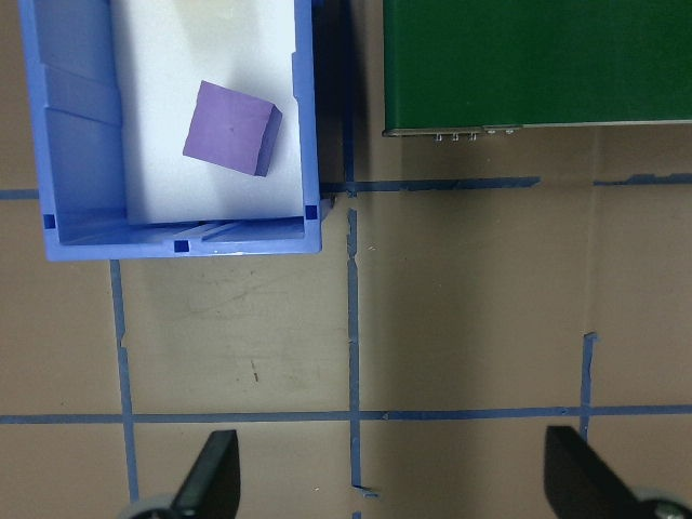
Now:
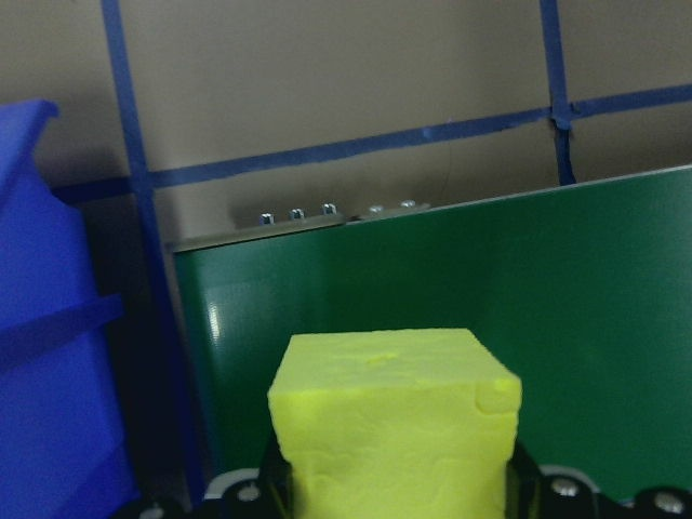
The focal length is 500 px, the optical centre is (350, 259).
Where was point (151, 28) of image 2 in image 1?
out of view
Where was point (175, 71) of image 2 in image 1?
out of view
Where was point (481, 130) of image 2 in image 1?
out of view
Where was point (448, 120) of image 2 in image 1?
out of view
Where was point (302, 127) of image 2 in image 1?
out of view
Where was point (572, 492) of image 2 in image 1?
on the gripper
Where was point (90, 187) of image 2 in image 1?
out of view
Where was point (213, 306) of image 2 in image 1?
out of view
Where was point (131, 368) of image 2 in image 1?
[316, 45]
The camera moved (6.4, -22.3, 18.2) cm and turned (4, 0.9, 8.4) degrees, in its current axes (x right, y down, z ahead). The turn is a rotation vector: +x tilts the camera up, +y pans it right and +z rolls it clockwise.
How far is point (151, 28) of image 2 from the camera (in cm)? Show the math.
Same point in image 1: out of view, so can't triangulate
Estimated depth ≈ 27.9 cm
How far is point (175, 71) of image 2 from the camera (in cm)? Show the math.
Same point in image 1: out of view, so can't triangulate
Estimated depth ≈ 28.1 cm
